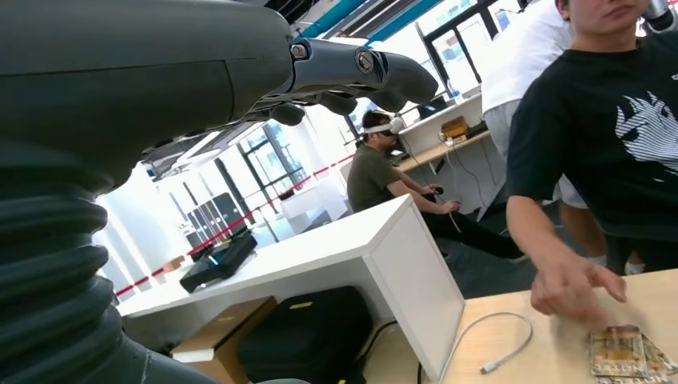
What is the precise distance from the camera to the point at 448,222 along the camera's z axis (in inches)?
79.54

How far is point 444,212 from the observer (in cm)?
201.8

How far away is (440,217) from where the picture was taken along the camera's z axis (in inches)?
79.63
